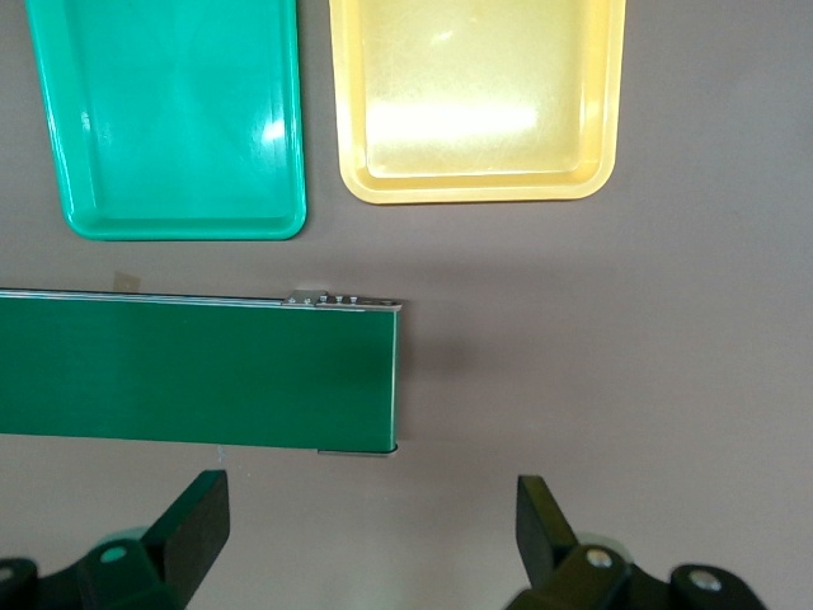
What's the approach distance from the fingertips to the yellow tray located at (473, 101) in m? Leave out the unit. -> 0.347
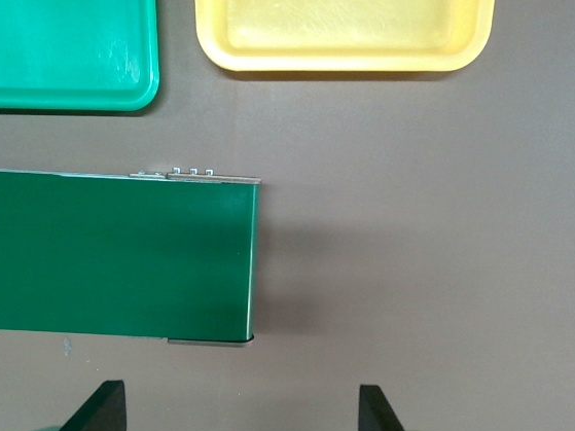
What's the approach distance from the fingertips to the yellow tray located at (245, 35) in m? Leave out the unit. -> 0.242
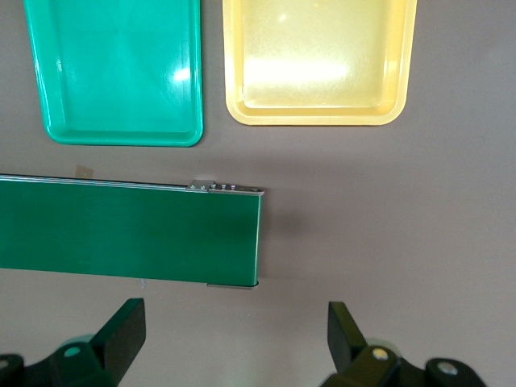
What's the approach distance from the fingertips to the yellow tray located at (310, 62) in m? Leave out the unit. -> 0.332
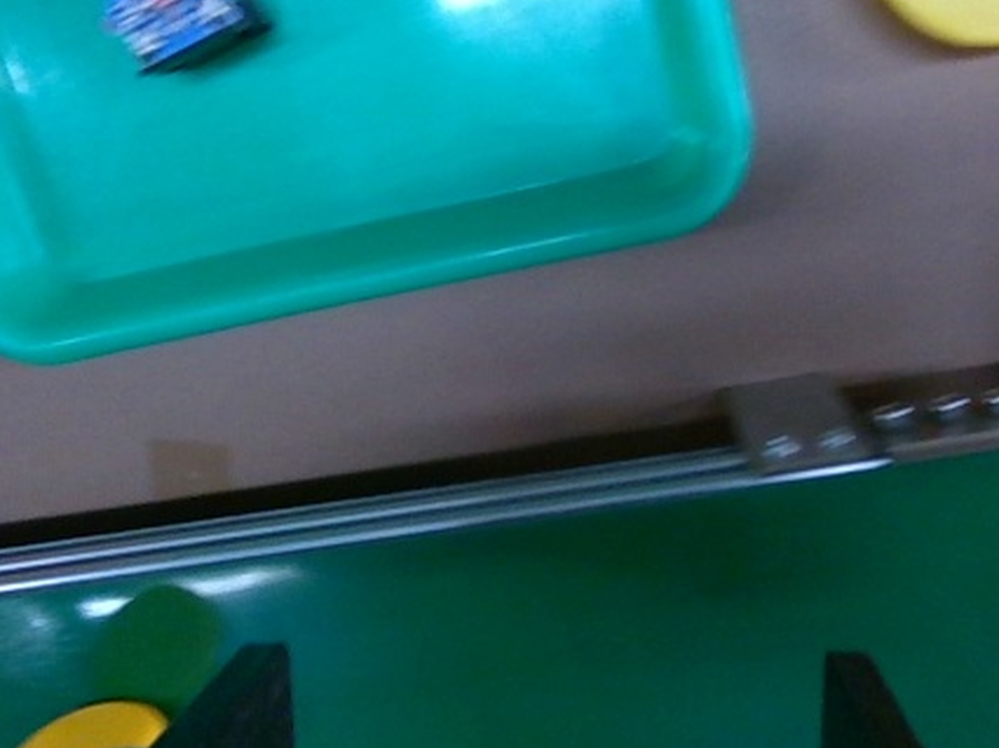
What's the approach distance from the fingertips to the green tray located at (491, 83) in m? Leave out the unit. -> 0.130
